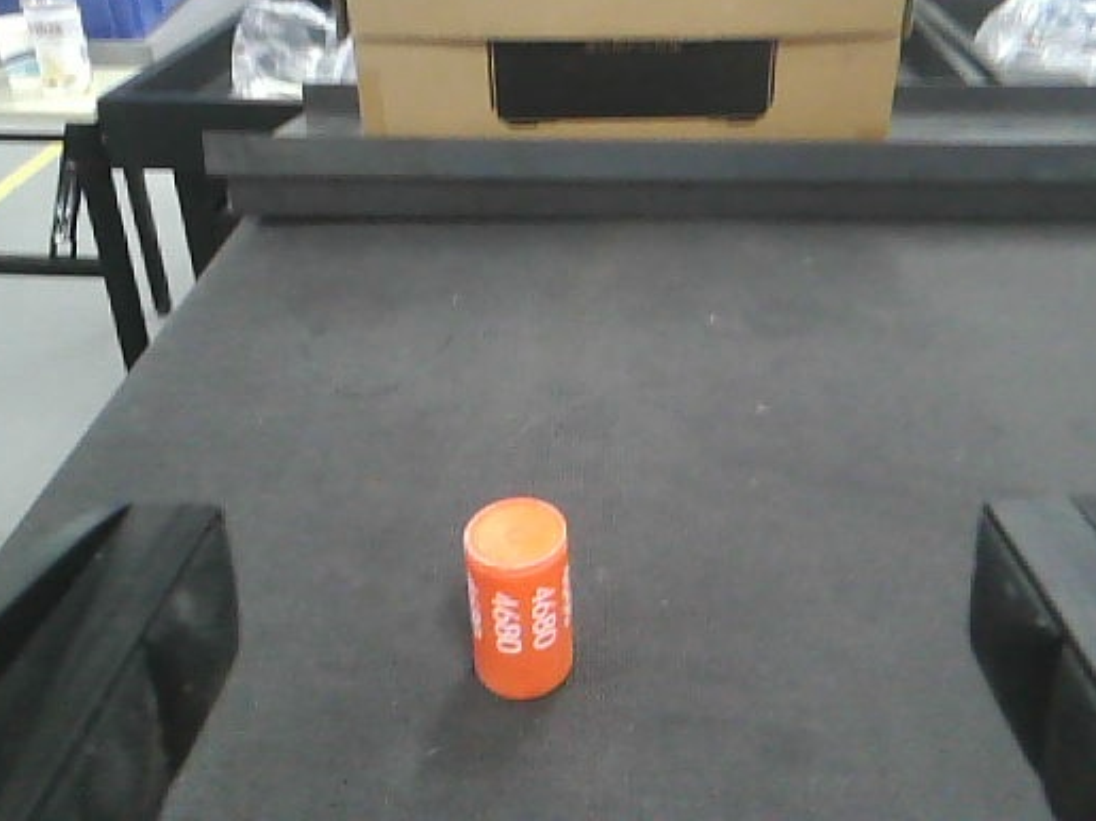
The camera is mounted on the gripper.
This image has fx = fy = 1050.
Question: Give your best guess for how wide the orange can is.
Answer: That'd be about 4.4 cm.

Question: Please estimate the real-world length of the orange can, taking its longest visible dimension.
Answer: About 9.0 cm.

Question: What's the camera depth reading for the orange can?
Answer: About 46.6 cm from the camera.

